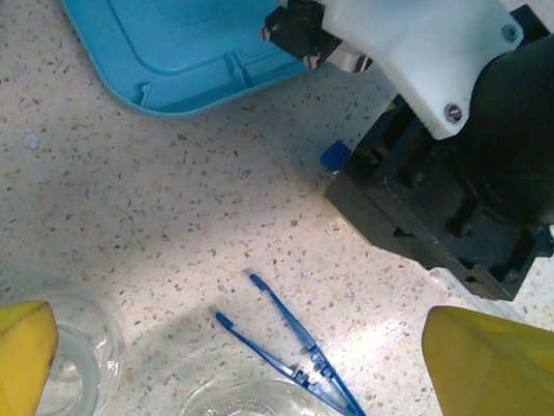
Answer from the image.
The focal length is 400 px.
1. Does the tweezers at pixel <316, 354> appear on the left or right relative to the tool tip?
(1) right (2) left
1
2. How far is the flask at pixel <243, 412> from where the fingertips are?
(1) 3.6 cm (2) 6.7 cm (3) 23.2 cm (4) 12.5 cm
4
3. In the gripper frame, how far must I translate up or down so I'm aligned with the tweezers at pixel <316, 354>?
(1) 9.9 cm down (2) 9.9 cm up
1
